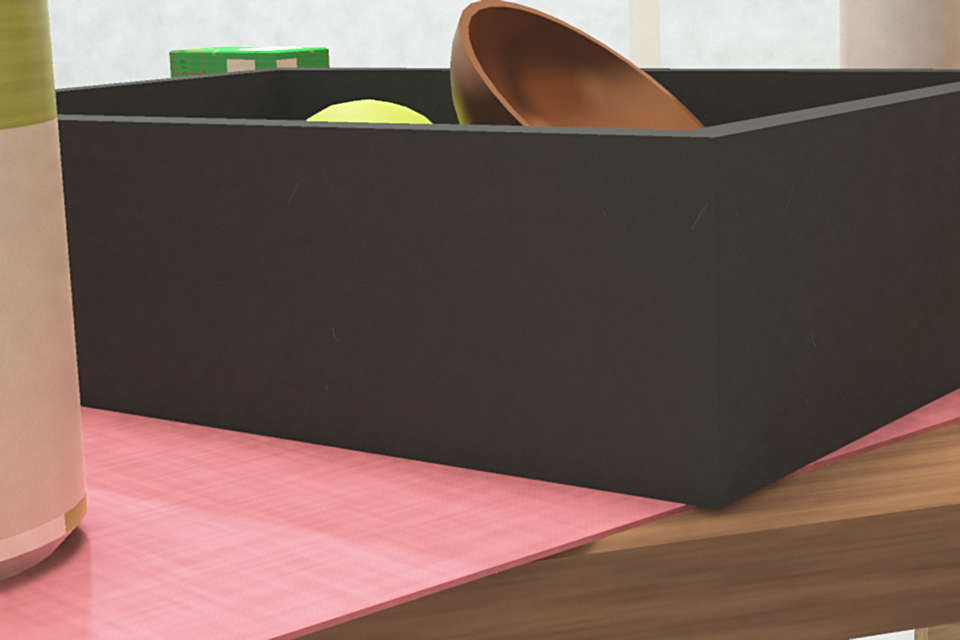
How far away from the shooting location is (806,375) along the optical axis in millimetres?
402

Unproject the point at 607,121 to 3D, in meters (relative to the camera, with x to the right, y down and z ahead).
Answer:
(0.039, -0.060, 0.564)

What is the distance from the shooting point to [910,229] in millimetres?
439

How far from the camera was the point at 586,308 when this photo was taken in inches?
15.22

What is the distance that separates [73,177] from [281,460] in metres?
0.102

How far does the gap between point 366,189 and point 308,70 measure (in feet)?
0.865

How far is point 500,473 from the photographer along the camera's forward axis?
40.8 centimetres

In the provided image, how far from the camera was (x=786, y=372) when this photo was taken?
1.293 ft

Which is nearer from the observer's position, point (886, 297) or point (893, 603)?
point (893, 603)

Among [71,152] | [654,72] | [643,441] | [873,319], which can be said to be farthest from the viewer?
[654,72]

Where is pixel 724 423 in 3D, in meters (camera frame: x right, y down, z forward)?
(0.049, 0.021, 0.374)

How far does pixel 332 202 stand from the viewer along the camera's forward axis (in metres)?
0.424

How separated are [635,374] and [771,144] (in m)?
0.055

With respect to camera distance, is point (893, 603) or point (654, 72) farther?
point (654, 72)

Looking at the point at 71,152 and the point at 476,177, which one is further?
the point at 71,152

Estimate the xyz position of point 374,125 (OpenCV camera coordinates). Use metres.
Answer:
(-0.024, -0.044, 0.420)

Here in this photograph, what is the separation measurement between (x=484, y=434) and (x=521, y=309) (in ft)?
0.101

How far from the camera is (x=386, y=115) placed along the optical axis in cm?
56.9

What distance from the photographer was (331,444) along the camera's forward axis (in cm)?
43.7

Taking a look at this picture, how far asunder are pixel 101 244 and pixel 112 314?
18 mm

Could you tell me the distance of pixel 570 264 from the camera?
0.387 m

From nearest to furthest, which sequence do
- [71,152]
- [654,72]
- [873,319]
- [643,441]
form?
[643,441]
[873,319]
[71,152]
[654,72]

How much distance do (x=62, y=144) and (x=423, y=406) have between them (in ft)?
0.417
